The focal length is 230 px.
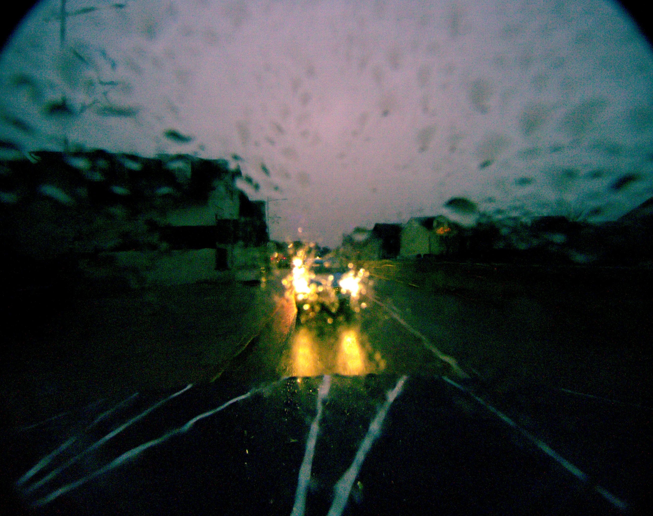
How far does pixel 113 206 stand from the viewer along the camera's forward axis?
53.3ft

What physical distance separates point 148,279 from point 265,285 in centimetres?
670

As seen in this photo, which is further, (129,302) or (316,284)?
(129,302)

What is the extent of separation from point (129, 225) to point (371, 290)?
17549 millimetres

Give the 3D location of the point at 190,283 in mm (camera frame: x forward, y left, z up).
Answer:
(13820, 8278, -1373)

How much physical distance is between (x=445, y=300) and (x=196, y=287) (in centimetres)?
1334

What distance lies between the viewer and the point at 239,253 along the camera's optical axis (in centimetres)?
2464

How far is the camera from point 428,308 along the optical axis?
7.55m

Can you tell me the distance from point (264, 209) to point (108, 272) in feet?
88.2

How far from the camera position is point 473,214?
35238 millimetres

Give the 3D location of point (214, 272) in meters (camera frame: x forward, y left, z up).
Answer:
(13.99, 6.92, -0.72)

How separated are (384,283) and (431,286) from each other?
355 cm

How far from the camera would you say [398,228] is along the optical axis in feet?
205

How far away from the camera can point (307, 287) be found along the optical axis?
6.44m

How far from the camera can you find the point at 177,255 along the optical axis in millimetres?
13671

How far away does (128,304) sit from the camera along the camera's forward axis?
8.13 metres

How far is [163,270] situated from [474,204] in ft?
137

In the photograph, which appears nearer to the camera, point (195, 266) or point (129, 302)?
point (129, 302)

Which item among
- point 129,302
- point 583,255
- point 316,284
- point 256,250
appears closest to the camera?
point 316,284

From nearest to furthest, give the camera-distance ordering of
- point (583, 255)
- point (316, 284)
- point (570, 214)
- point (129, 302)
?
point (316, 284), point (129, 302), point (570, 214), point (583, 255)

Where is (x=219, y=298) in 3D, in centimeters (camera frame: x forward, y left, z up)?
(991, 469, -164)

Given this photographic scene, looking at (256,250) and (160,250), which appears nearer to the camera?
(160,250)

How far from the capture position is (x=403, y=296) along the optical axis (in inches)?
372
